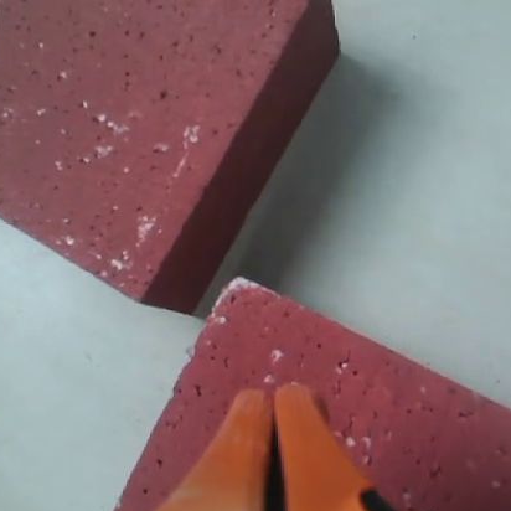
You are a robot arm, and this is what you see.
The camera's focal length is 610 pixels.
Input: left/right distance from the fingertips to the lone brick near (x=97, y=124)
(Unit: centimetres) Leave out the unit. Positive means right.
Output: -5.7
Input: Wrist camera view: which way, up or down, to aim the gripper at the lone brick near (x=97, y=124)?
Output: up
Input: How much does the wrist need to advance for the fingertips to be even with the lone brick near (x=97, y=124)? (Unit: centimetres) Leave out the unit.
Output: 10.1
